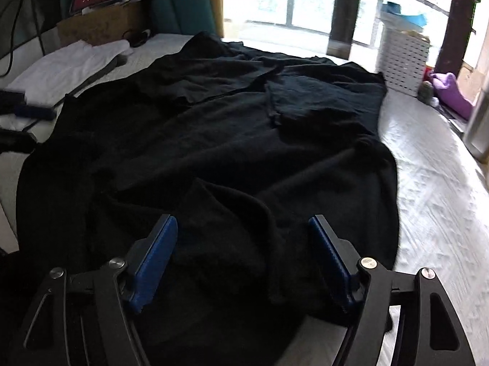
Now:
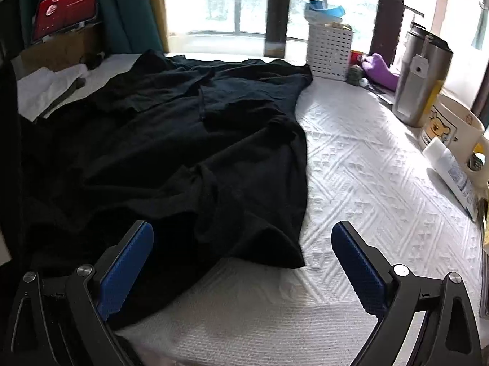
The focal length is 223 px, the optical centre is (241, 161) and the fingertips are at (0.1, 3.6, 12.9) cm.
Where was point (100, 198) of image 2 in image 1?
[137, 224]
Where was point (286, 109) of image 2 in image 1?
[371, 126]
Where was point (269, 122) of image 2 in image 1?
[356, 142]
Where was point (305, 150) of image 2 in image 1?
[396, 184]
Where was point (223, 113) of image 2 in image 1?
[302, 121]
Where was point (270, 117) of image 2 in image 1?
[357, 135]
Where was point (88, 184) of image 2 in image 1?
[120, 199]
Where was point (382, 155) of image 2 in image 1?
[459, 195]
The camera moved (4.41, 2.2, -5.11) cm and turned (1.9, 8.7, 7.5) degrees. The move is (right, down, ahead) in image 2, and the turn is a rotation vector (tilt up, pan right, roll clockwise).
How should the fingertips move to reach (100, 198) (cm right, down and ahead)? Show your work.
In image 1: (137, 224)
Lens distortion: significant, but it mostly cancels in the depth
Without the rotation = (137, 224) rotated by (-1.9, -8.7, -7.5) degrees = (102, 255)
Disparity in y = 255 - 198 = 57 px
Pixels from centre = 255 - 161 = 94 px
Depth = (focal length * move down - pixels from centre * move ahead) / disparity = (223 * 2.2 - 94 * (-5.11)) / 57 = (490.6 - (-480.34)) / 57 = 970.94 / 57 = 17.0 cm
Right of the camera ≈ -12.8 cm
Down from the camera ≈ 3.4 cm
From the fingertips = (right, down, depth) - fingertips = (-12.8, 3.4, 17.0) - (0.1, 3.6, 12.9) = (-12.9, -0.2, 4.1) cm
Is that point where the fingertips would close? no
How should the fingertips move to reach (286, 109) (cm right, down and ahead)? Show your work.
In image 1: (371, 126)
Lens distortion: too large to triangulate
Depth ≈ 28.4 cm
Right of the camera ≈ 5.9 cm
Down from the camera ≈ -7.0 cm
From the fingertips = (right, down, depth) - fingertips = (5.9, -7.0, 28.4) - (0.1, 3.6, 12.9) = (5.8, -10.6, 15.5) cm
Is that point where the fingertips would close? no
